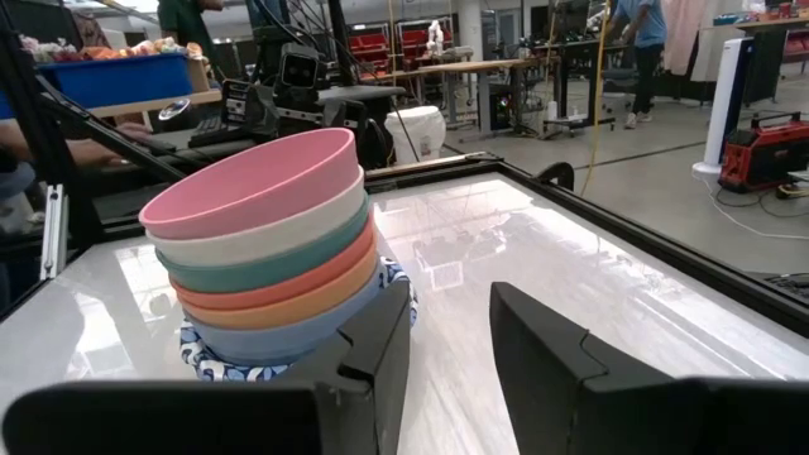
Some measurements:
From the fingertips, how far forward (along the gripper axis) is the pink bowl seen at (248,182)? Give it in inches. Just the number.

9.6

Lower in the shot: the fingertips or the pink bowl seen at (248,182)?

the fingertips

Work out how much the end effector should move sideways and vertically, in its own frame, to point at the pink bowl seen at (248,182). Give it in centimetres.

left 14.9, then down 2.8

